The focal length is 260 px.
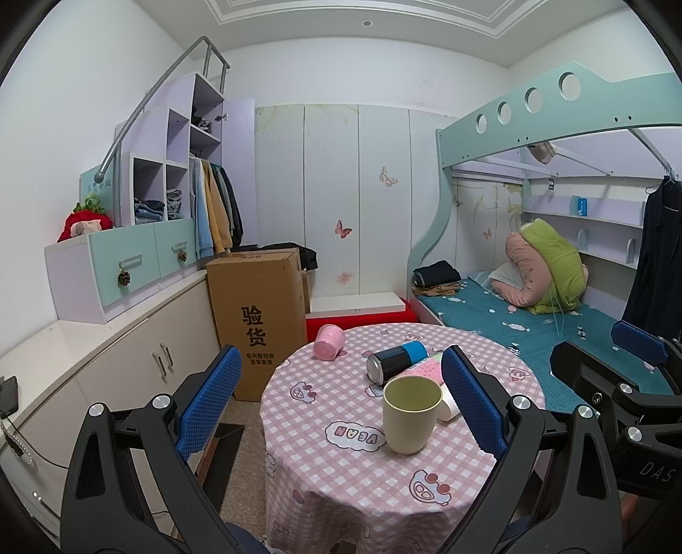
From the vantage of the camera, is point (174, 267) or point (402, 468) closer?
point (402, 468)

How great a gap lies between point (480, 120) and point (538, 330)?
123.0 centimetres

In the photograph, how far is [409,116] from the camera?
168.2 centimetres

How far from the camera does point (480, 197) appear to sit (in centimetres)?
184.4

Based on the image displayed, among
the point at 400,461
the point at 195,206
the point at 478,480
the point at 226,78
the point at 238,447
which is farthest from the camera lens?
the point at 226,78

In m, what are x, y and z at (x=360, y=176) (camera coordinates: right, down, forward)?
(0.137, -0.696, 1.767)

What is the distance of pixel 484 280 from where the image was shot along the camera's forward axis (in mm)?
1818

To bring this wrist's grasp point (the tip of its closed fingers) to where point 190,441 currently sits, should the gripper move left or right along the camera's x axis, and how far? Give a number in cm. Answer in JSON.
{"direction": "left", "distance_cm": 4.8}

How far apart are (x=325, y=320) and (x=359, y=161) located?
1115mm

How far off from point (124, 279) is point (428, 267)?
1.76 metres

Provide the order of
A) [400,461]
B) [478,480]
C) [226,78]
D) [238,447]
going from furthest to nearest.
[226,78], [238,447], [400,461], [478,480]

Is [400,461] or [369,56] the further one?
[369,56]

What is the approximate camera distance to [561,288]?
3.836 feet

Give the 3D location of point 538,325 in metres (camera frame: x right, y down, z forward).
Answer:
(1.085, 0.283, 1.129)

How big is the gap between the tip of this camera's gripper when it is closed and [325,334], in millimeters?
461

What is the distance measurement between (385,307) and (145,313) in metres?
1.37

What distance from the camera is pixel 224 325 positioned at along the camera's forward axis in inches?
47.61

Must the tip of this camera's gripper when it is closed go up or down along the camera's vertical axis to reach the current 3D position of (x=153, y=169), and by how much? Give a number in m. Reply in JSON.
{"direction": "up", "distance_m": 0.510}

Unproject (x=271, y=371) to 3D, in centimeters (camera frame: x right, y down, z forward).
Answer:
(-36.5, 50.9, 127.4)

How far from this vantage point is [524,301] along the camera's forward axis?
4.355ft

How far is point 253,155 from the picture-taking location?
1598mm

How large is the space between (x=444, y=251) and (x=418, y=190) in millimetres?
513

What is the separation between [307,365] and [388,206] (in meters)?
1.51

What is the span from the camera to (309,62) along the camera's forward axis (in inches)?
59.95

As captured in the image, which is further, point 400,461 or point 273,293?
point 273,293

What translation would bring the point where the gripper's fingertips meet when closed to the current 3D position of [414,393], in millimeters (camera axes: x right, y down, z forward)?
(101, 132, 199)

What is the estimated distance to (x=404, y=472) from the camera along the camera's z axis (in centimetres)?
26.8
